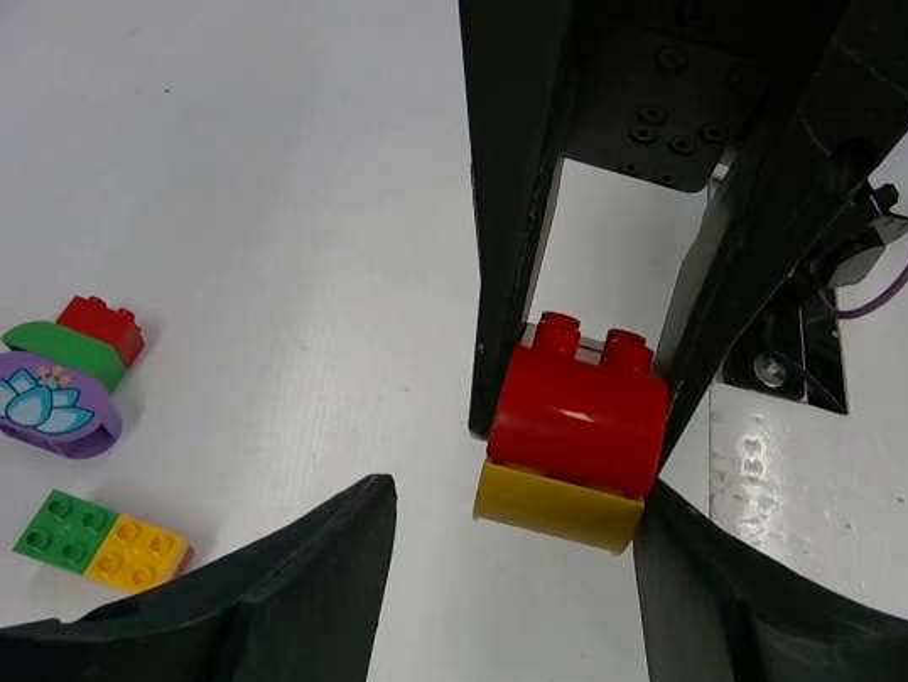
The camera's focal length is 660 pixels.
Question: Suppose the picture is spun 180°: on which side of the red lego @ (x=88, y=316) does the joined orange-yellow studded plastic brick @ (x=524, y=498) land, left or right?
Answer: left

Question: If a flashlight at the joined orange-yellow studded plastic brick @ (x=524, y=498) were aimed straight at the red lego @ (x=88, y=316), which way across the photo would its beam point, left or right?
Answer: left

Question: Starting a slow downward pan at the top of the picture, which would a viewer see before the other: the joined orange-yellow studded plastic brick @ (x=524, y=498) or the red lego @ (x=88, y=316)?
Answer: the red lego

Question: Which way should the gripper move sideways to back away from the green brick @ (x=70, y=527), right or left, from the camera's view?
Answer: right

